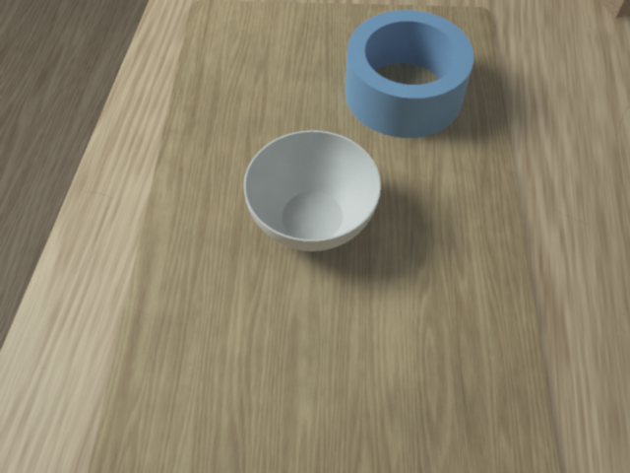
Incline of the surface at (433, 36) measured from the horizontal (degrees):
90
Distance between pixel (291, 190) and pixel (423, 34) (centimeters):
18.7
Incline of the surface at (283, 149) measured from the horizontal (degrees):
77
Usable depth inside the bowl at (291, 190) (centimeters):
4.4
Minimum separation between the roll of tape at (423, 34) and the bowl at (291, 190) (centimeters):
5.4
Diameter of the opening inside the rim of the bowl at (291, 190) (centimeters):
9.7
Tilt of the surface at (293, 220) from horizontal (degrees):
0
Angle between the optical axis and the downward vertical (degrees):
32
